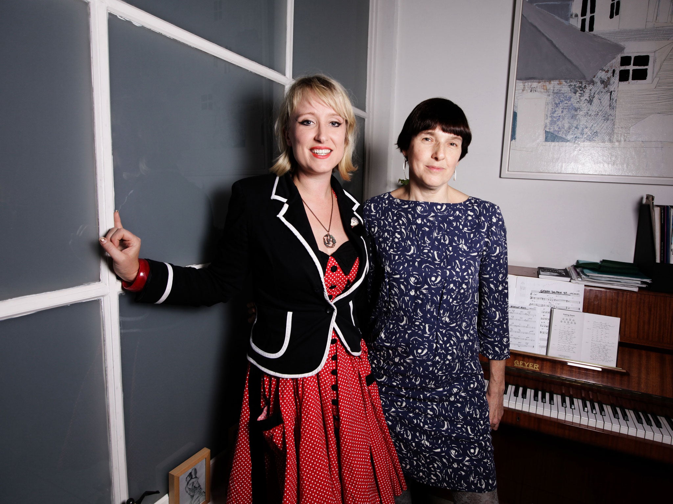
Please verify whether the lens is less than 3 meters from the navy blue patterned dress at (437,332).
Yes

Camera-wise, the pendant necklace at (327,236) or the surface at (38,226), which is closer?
surface at (38,226)

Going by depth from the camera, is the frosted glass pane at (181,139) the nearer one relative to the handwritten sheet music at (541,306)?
Yes

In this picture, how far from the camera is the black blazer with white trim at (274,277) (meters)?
1.230

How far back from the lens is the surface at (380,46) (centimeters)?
244.5

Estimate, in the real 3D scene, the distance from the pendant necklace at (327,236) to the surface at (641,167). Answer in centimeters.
149.6

